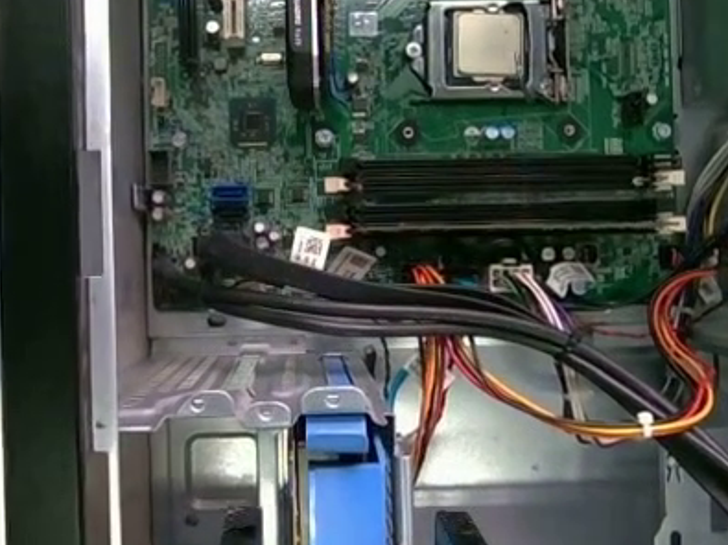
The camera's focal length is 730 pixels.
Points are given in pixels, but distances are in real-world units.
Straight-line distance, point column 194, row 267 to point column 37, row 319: 0.146 m.
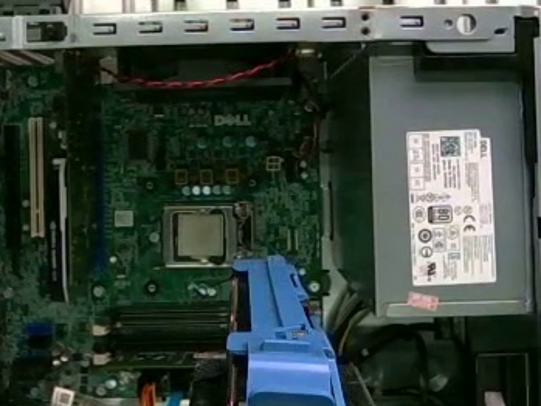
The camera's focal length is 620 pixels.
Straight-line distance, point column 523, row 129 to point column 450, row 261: 0.076 m.
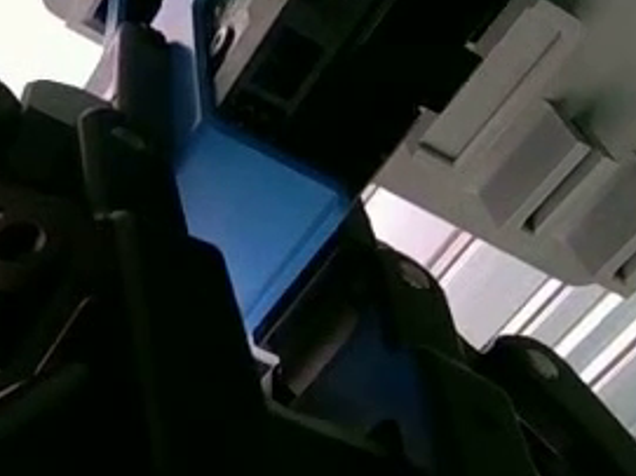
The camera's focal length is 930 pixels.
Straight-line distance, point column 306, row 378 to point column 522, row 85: 0.170 m.
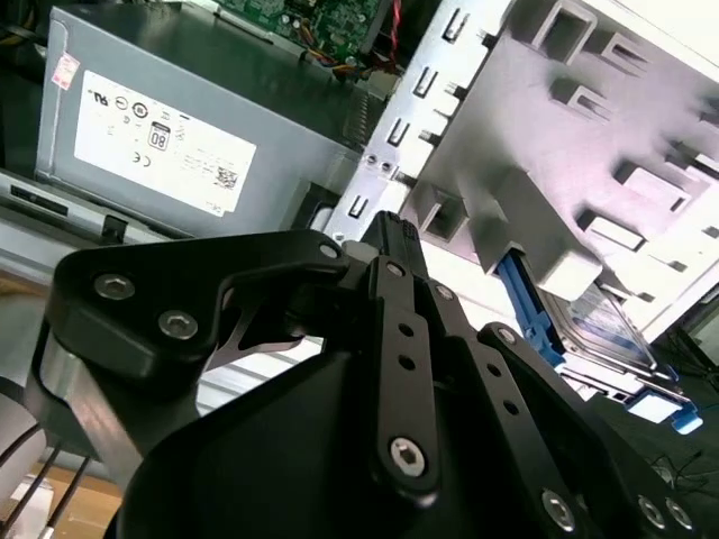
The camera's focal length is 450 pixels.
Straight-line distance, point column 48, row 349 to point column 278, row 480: 0.048 m.
